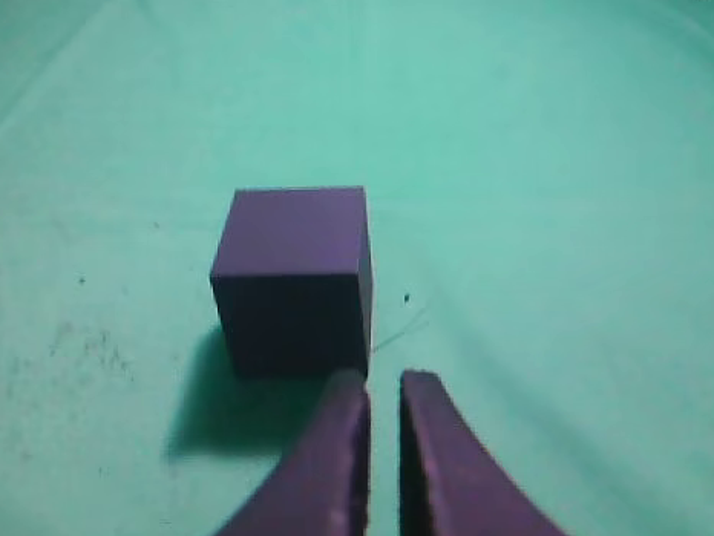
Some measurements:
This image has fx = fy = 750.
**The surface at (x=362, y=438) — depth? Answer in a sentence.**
It's 0.096 m away.

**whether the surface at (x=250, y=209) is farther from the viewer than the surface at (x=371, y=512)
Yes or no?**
yes

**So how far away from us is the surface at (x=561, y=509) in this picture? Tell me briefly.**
Close to 0.252 m.

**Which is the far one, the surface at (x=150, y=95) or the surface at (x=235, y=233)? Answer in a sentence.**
The surface at (x=150, y=95) is the more distant one.

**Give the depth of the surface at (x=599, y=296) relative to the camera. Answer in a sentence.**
The camera is 0.320 m from the surface at (x=599, y=296).

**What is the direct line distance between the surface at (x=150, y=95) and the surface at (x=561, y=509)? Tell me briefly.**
Estimated: 0.373 m.

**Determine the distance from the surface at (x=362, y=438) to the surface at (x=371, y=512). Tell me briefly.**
Roughly 0.173 m.

